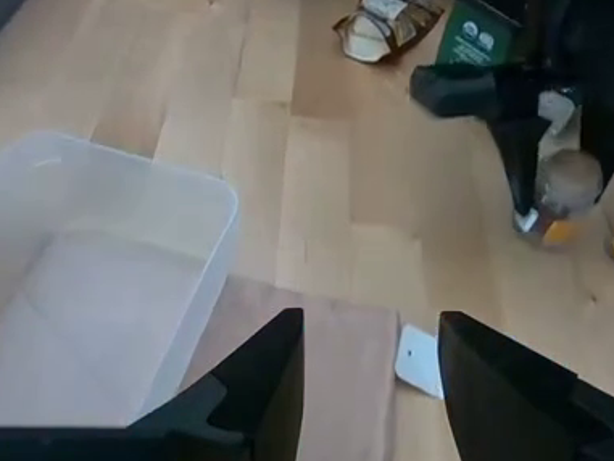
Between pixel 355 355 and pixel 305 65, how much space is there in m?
0.264

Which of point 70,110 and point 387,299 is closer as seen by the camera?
point 387,299

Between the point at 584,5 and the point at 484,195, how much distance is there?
5.85 inches

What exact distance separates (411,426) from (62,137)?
0.798 feet

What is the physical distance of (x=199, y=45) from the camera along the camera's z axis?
1.490 ft

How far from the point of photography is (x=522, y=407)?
6.8 centimetres

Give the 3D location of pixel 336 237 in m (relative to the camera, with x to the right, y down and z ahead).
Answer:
(0.019, 0.005, 0.347)

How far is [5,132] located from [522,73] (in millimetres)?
347

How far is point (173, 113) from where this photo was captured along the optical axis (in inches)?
15.83

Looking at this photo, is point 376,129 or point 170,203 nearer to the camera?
point 170,203

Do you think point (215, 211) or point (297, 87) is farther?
point (297, 87)

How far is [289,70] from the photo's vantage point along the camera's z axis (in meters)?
0.445

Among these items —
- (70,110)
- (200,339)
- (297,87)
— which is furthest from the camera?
(297,87)

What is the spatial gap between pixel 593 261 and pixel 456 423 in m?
0.312

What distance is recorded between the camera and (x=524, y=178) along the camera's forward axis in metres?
0.315

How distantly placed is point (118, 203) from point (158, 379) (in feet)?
0.365

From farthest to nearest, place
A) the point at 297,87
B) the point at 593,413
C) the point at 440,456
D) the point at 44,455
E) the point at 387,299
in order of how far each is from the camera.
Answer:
the point at 297,87
the point at 387,299
the point at 440,456
the point at 593,413
the point at 44,455

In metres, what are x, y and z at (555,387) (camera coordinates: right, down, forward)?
(0.034, 0.021, 0.070)

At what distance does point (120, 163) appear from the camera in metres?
0.284

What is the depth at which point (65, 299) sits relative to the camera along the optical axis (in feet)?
0.986

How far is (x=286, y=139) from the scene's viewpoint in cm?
39.6

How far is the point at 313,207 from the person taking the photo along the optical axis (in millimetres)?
360

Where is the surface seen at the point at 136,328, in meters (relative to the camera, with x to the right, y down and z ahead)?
(-0.097, 0.055, 0.295)
